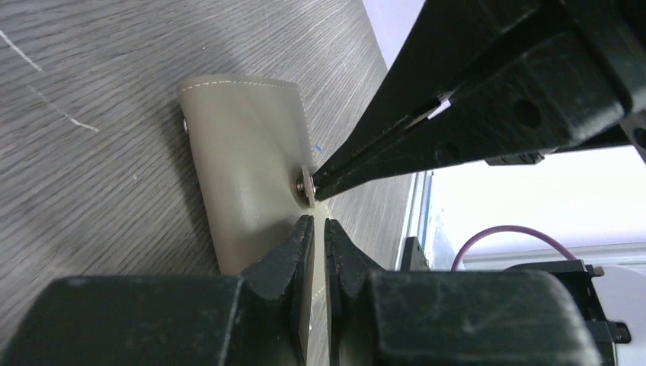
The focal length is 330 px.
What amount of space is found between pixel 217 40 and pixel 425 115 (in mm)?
115

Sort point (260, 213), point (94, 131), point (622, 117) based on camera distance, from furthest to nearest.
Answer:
point (260, 213)
point (94, 131)
point (622, 117)

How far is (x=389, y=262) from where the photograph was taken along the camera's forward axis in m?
0.314

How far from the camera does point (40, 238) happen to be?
0.090m

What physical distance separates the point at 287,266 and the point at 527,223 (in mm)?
600

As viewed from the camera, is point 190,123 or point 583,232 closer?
point 190,123

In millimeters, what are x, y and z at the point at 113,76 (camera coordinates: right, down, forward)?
(-74, -39, 116)

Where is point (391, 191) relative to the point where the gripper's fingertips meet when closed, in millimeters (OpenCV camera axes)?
(78, -12, 211)

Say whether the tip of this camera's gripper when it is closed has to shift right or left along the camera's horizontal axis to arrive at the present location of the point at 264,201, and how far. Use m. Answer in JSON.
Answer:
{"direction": "left", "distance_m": 0.022}

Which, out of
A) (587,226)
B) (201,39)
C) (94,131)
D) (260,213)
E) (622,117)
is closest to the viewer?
(622,117)

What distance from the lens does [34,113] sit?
0.094m

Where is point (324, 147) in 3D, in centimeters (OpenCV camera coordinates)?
(0.1, -2.8, 24.4)

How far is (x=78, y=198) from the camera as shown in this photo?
0.326ft

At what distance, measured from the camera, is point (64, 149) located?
0.098 meters

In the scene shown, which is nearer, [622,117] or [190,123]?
[622,117]

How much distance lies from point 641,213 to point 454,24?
60.9 centimetres

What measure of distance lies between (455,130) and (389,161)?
1.23 inches

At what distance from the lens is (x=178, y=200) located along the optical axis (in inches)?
5.08

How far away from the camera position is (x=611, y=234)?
52.3 centimetres

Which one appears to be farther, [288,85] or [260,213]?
[288,85]

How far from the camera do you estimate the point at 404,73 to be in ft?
0.346

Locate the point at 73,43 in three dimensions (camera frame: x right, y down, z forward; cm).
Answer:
(-8.1, -4.6, 10.6)

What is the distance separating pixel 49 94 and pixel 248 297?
10.2 cm

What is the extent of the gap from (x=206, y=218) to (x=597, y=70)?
134 mm

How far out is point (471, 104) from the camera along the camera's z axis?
0.089 metres

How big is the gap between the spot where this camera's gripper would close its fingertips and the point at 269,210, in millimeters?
24

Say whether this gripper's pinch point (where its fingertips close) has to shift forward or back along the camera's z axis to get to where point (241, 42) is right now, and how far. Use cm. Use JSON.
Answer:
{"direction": "forward", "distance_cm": 3.3}
